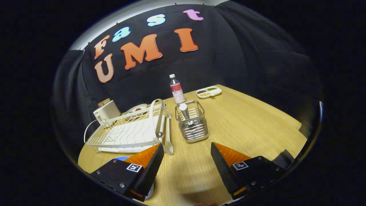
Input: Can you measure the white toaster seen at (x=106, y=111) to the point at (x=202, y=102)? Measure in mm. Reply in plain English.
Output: The point at (x=202, y=102) lies at a distance from the white toaster seen at (x=106, y=111) of about 627 mm.
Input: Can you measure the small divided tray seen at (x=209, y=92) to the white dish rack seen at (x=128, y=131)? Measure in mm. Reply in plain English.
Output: The white dish rack seen at (x=128, y=131) lies at a distance from the small divided tray seen at (x=209, y=92) of about 508 mm.
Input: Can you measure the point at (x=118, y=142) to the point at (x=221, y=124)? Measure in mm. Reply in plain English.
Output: The point at (x=221, y=124) lies at a distance from the point at (x=118, y=142) of about 412 mm.
